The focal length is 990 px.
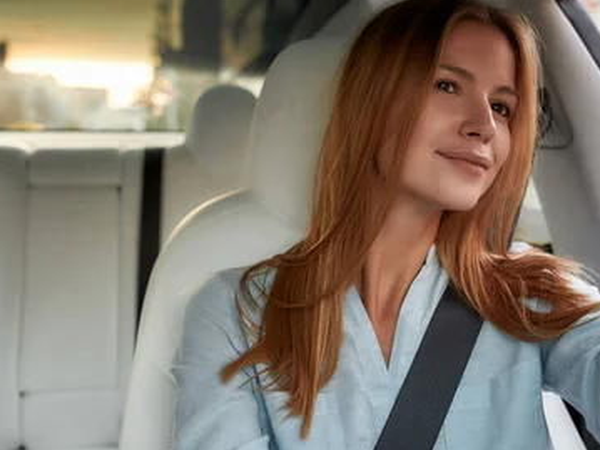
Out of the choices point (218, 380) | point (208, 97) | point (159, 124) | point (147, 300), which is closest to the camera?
point (218, 380)

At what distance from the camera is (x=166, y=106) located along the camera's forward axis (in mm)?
2932

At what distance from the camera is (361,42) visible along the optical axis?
1.35m

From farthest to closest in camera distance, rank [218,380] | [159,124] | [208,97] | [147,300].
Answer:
[159,124] → [208,97] → [147,300] → [218,380]

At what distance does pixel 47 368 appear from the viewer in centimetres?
246

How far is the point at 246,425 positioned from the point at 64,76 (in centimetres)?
203

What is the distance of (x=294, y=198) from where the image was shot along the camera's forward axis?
4.92 feet

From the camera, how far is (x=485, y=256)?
1.36 metres

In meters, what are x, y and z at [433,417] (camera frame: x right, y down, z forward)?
(0.17, 0.24, 1.23)

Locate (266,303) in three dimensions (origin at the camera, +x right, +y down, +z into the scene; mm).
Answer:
(-44, 104, 1310)

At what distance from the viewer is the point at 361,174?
4.26 ft

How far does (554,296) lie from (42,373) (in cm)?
156

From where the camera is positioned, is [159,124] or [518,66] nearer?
[518,66]

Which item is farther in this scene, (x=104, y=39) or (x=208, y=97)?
(x=104, y=39)

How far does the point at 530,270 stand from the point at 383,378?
0.83 ft

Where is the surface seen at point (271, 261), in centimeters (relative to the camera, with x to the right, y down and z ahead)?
(-4, 5, 139)

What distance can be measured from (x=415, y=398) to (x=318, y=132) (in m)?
0.43

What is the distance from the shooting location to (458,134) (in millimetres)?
1261

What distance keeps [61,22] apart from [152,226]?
92 centimetres

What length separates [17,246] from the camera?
247 cm

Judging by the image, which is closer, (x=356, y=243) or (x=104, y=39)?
(x=356, y=243)

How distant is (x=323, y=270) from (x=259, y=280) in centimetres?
10

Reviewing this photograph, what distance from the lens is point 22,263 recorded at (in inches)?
97.4
